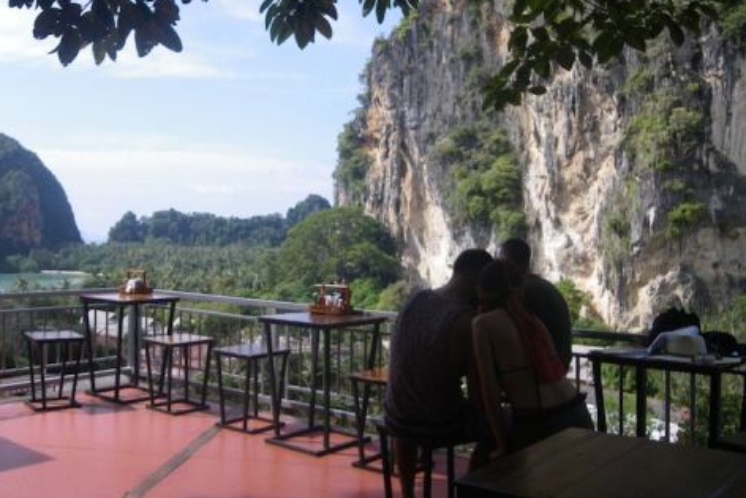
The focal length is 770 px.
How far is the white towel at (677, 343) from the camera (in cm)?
332.2
